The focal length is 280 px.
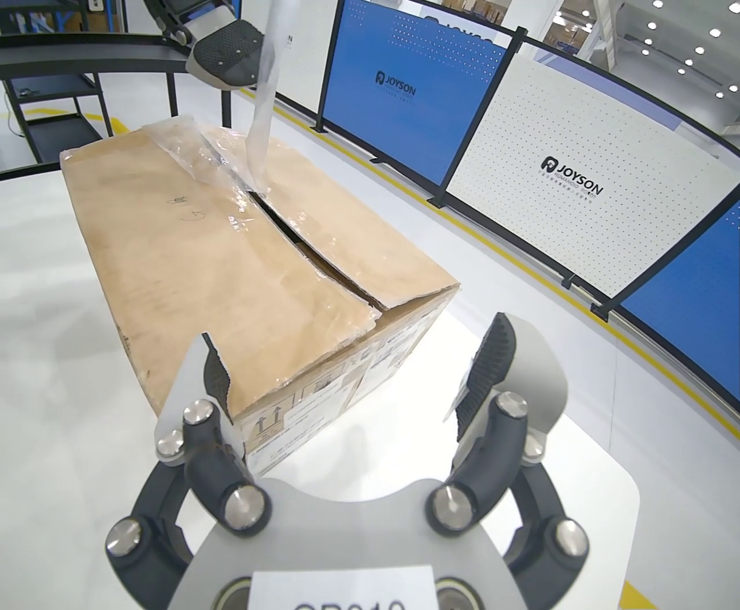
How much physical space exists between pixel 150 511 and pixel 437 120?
258.5 centimetres

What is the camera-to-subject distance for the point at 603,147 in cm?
155.8

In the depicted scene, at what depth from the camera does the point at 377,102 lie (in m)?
2.286

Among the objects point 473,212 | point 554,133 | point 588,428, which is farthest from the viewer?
point 473,212

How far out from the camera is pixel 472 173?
2129 mm

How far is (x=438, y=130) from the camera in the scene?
83.30 inches

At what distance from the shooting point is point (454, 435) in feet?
1.105

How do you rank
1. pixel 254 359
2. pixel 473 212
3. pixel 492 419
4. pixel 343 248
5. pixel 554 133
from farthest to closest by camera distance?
1. pixel 473 212
2. pixel 554 133
3. pixel 343 248
4. pixel 254 359
5. pixel 492 419

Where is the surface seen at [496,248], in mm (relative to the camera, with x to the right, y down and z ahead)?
(1031, -422, 2092)

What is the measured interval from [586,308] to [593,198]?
2.457 ft

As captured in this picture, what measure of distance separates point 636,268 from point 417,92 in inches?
78.64

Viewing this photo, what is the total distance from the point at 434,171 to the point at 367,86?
0.927 m

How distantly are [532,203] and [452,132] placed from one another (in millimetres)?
804

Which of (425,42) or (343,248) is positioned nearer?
(343,248)

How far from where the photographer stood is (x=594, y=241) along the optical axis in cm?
180.9

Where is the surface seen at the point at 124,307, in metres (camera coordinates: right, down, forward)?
(-0.134, 0.001, 0.155)

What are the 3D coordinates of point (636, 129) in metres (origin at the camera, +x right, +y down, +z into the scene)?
(1.583, -1.009, 1.421)

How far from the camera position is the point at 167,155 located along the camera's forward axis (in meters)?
0.259

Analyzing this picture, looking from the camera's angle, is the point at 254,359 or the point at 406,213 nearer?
the point at 254,359

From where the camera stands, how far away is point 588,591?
254mm

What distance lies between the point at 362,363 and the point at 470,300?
1486 mm

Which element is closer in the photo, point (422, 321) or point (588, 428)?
point (422, 321)

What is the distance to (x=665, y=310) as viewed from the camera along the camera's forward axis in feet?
5.577
